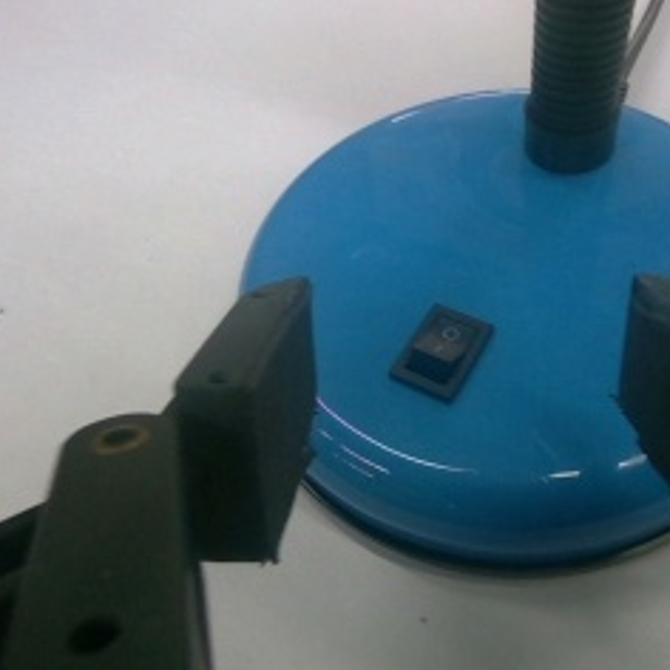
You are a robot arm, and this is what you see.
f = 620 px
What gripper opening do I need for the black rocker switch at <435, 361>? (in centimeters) 1.4 cm.
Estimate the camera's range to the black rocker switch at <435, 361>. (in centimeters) 13.0 cm.
